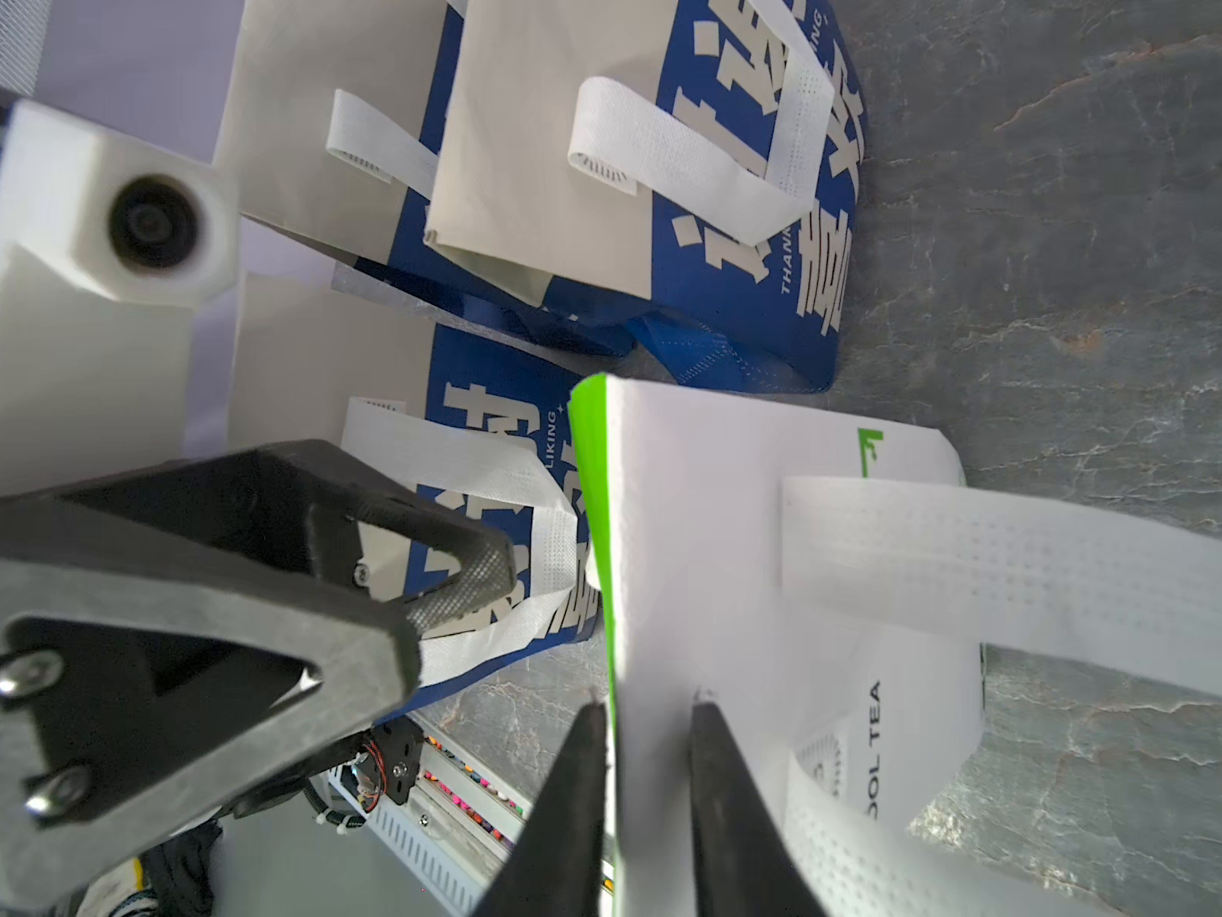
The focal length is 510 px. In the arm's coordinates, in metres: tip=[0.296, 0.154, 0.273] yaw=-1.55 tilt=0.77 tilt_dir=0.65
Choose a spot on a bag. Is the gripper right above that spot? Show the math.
Bag: pixel (387, 367)
Spot straight below the gripper: (646, 739)
Offset right in the picture: about -0.175 m
Offset up in the picture: about 0.104 m
Picture right, in the arm's axes = (cos(yaw), sin(yaw)) = (cos(-1.55), sin(-1.55)) = (0.021, -1.000)
Picture up, in the arm's axes = (-sin(yaw), cos(yaw)) = (1.000, 0.021)
Move = offset right * picture right + offset up * picture up = -0.175 * (0.021, -1.000) + 0.104 * (1.000, 0.021) = (0.100, 0.177) m
Goal = tip + move = (0.296, 0.154) + (0.100, 0.177) = (0.396, 0.331) m
Distance to move = sqrt(0.100^2 + 0.177^2) = 0.203 m
Lined up (within 0.02 m)? 0.203 >= 0.02, so no
